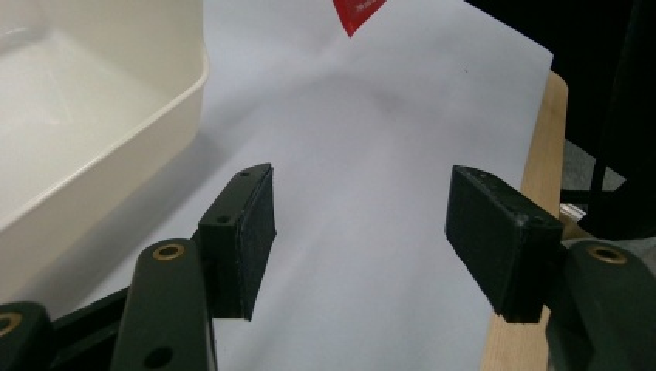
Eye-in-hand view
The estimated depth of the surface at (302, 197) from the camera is 20cm.
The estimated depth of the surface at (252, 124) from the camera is 22cm.
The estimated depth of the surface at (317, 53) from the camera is 27cm.
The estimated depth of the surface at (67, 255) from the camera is 15cm.
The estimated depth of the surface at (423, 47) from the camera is 32cm.
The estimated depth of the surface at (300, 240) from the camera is 18cm.
